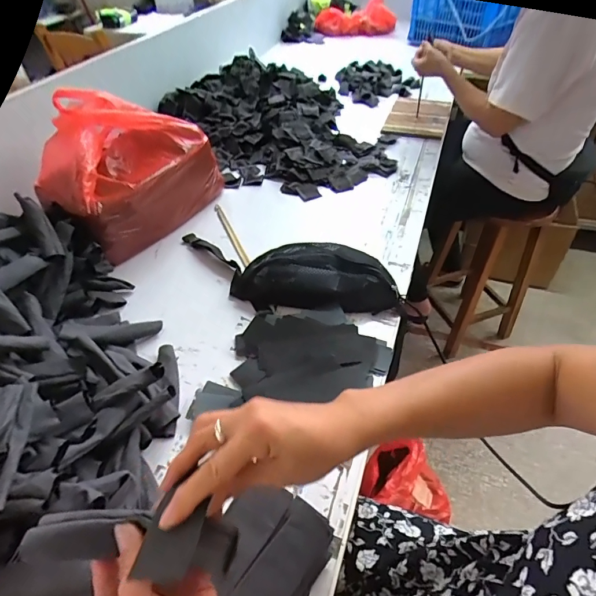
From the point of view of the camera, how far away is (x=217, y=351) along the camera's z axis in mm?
668

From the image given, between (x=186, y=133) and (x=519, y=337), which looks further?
(x=519, y=337)

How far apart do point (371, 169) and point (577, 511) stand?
0.907 metres

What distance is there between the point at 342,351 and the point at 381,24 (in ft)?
6.626

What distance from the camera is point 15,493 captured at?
399 millimetres

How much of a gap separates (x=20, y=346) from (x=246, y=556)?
0.402 m

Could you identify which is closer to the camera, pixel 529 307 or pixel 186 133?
pixel 186 133

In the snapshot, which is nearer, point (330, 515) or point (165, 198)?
point (330, 515)

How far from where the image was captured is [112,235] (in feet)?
2.542

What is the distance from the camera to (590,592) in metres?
0.216

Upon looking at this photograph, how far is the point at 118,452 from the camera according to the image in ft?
1.688

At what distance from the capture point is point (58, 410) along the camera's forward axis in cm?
47.7

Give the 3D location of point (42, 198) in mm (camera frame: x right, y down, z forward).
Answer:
(-482, -188, 760)

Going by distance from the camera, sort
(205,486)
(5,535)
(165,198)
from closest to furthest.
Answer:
(205,486)
(5,535)
(165,198)

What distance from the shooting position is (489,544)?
41.4cm

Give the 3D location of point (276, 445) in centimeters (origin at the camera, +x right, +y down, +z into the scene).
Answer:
(-1.5, 10.5, 28.6)

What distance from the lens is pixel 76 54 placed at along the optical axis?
1545 mm

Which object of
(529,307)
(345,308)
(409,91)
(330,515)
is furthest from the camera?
(529,307)

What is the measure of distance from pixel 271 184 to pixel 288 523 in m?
0.808

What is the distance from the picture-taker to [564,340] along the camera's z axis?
73.10 inches

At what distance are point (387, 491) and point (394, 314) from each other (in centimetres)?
53.4

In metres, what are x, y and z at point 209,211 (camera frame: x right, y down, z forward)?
(-0.212, -0.207, 0.961)

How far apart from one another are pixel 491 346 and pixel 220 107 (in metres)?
1.316
